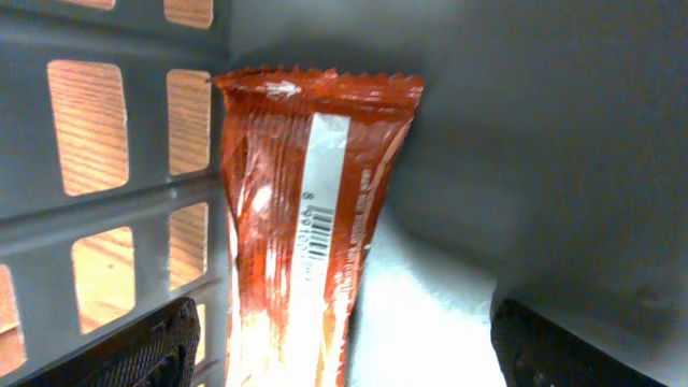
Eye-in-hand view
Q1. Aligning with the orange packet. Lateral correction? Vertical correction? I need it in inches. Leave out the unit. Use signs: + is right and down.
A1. (-0.3, -2.0)

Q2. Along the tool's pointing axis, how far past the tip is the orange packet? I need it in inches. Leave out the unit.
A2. 0.6

